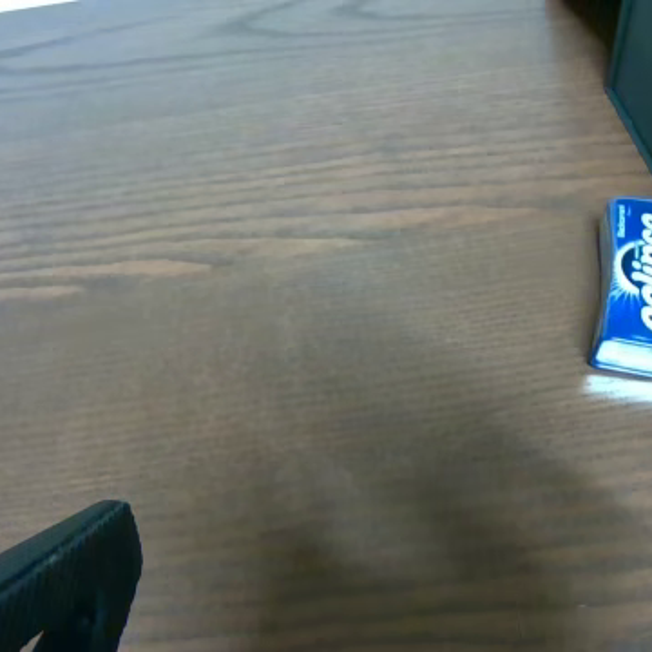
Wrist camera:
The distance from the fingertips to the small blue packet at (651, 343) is 15 centimeters.
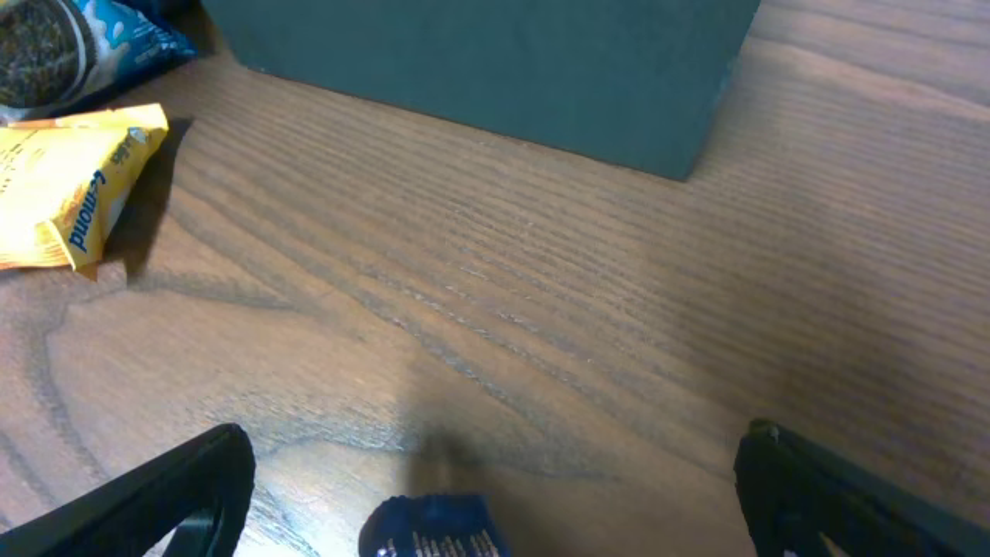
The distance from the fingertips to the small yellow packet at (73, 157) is 19 centimeters.
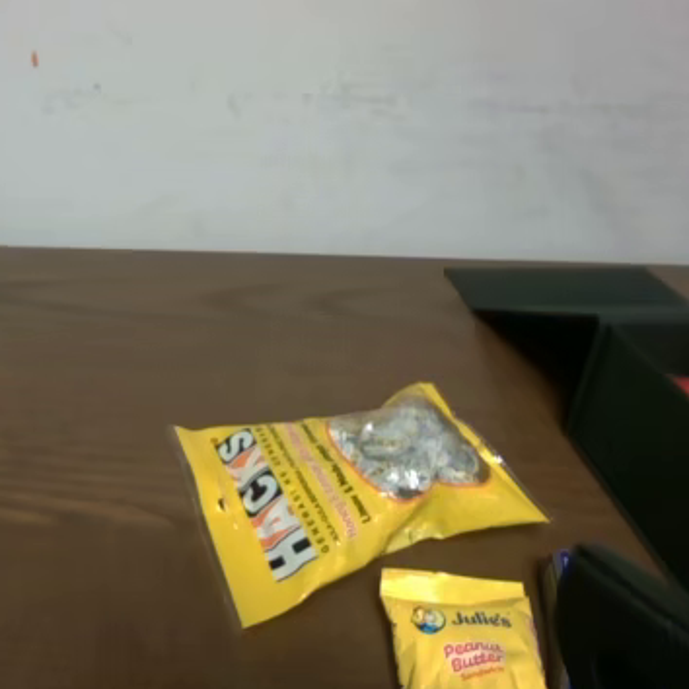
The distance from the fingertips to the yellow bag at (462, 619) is 19 centimeters.
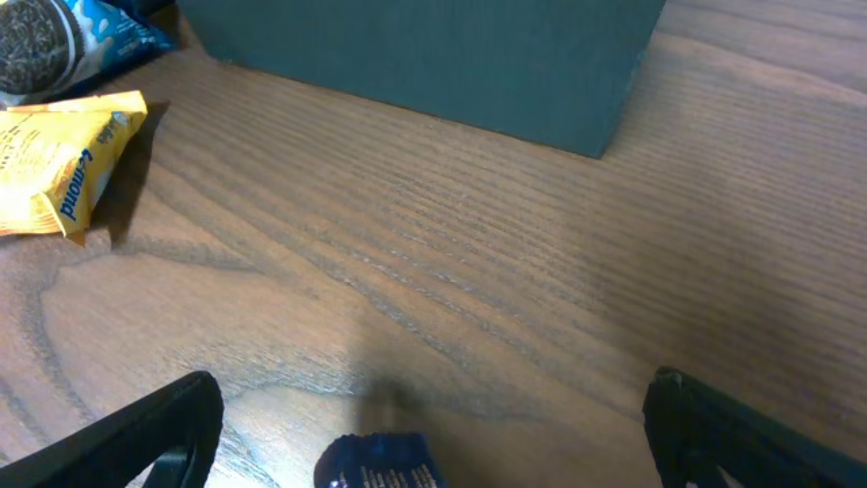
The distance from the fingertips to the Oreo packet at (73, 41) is 24 centimeters.
